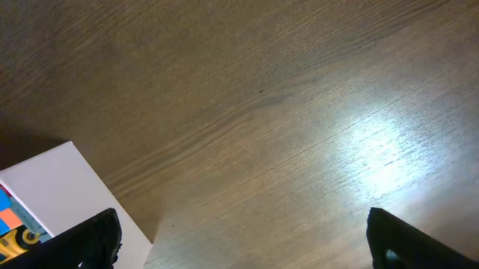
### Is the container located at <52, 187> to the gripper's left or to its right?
left

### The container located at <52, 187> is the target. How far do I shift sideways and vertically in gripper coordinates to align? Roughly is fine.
left: 20 cm / down: 9 cm

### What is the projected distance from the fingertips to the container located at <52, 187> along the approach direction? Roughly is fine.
13 cm

